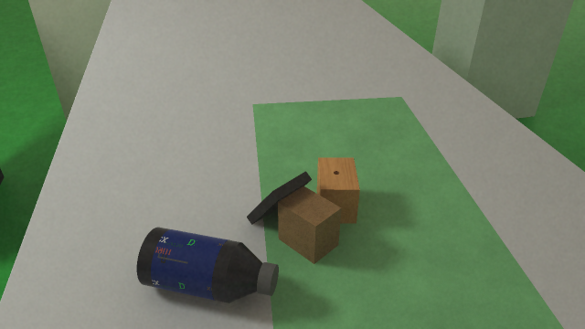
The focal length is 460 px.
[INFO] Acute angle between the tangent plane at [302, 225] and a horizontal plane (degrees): 90
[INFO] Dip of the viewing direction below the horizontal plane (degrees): 34
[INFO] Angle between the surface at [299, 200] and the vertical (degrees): 90
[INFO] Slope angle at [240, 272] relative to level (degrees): 49
